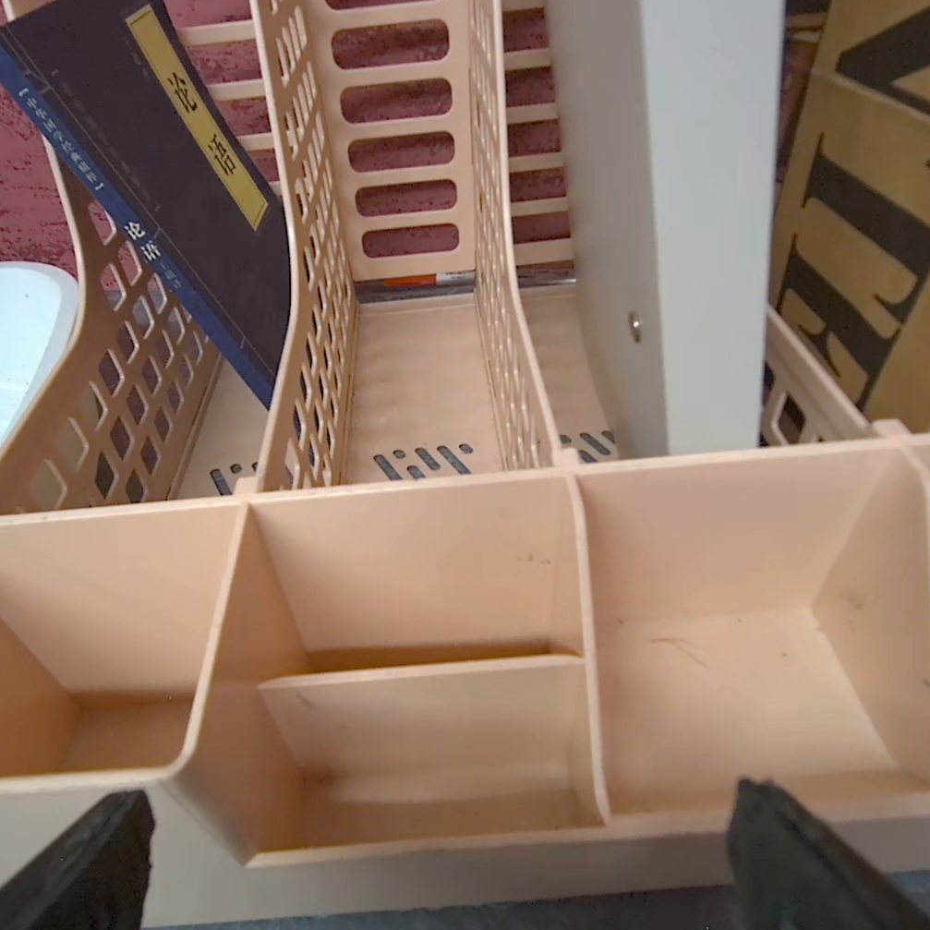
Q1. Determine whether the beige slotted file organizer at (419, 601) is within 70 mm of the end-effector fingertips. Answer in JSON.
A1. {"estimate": false}

